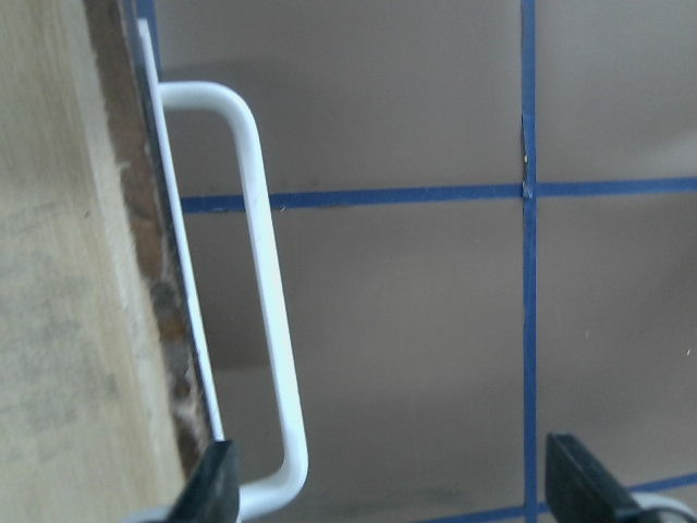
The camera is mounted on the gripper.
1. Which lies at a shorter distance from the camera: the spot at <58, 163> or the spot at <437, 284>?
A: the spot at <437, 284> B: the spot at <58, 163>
B
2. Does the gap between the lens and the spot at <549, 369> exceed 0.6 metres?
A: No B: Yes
A
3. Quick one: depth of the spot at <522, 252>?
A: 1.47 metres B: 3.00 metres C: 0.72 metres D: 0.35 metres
D
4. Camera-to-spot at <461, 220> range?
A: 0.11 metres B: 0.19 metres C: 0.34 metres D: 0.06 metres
C
